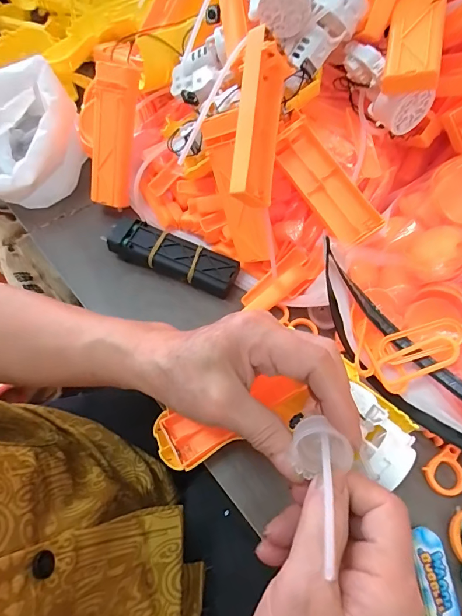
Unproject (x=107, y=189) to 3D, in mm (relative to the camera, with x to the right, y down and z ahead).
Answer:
(-111, -105, 345)

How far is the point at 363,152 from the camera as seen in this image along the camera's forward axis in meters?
0.285

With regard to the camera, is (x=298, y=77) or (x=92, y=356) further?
(x=298, y=77)

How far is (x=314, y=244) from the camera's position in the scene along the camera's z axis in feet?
0.992

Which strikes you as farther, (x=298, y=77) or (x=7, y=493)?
(x=298, y=77)

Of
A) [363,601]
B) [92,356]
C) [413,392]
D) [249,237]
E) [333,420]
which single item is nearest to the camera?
[363,601]

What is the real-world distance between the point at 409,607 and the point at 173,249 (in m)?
0.263

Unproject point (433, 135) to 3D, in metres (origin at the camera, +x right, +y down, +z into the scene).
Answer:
(0.149, -0.127, 0.285)

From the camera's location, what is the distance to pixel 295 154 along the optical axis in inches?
11.56

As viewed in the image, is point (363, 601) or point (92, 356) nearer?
point (363, 601)

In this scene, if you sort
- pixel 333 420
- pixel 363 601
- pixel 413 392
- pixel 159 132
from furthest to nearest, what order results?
pixel 159 132
pixel 413 392
pixel 333 420
pixel 363 601

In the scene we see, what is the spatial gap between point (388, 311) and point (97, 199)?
26.2 centimetres

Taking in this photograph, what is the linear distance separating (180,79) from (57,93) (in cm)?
10.5

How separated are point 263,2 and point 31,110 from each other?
0.259m

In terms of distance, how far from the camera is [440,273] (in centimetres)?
25.8

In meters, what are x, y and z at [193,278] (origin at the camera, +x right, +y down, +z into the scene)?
(-0.031, -0.024, 0.314)

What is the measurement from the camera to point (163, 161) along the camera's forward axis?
1.114ft

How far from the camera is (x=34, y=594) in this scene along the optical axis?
188 millimetres

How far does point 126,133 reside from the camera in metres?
0.325

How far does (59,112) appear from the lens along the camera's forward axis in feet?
1.063

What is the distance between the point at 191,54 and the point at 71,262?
0.194 metres

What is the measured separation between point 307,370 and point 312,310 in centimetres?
12.8

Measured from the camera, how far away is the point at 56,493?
244 millimetres
